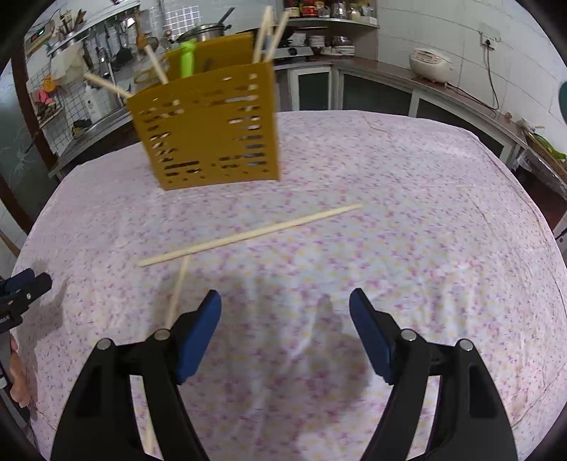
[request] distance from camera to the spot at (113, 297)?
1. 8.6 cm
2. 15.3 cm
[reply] 2.
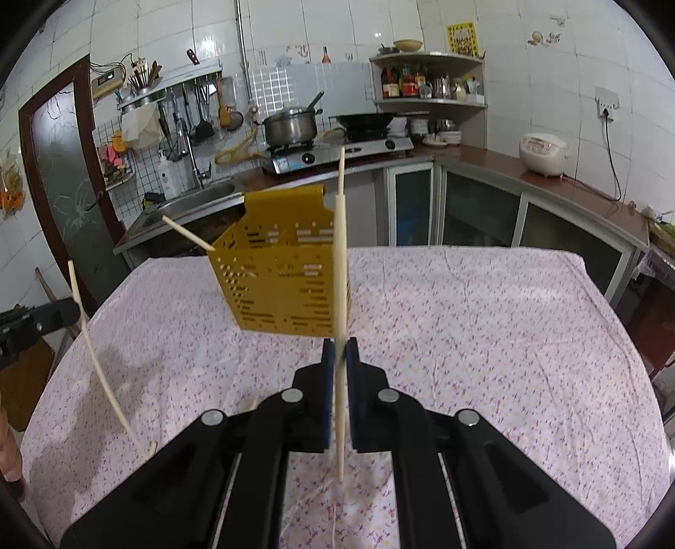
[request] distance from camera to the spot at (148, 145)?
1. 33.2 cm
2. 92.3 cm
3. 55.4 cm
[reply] 2.
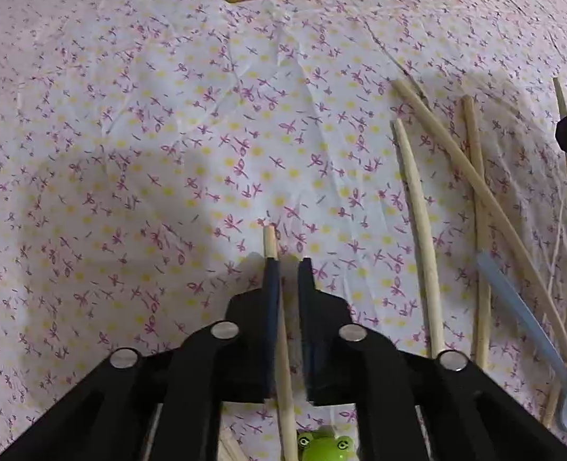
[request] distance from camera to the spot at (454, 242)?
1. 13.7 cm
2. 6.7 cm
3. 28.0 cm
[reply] 1.
